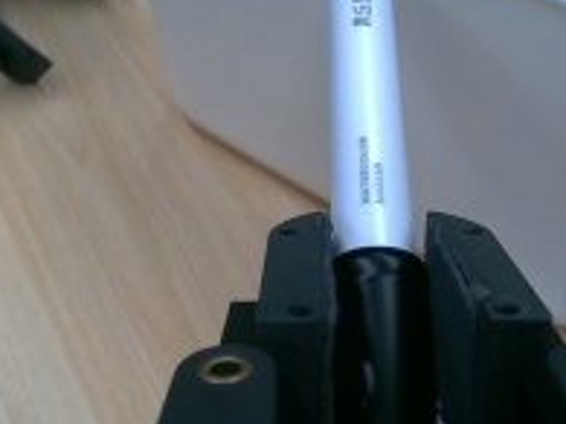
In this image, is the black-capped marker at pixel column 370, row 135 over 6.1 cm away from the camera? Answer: yep
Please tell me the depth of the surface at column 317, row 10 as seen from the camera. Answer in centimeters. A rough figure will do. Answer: Its depth is about 20 cm.
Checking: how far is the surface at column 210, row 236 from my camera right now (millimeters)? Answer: Roughly 286 mm.
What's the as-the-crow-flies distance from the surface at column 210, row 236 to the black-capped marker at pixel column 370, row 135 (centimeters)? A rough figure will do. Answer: Just about 17 cm.
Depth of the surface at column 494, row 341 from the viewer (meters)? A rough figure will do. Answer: Close to 0.07 m.
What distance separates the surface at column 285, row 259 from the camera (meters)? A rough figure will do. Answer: The camera is 0.09 m from the surface at column 285, row 259.
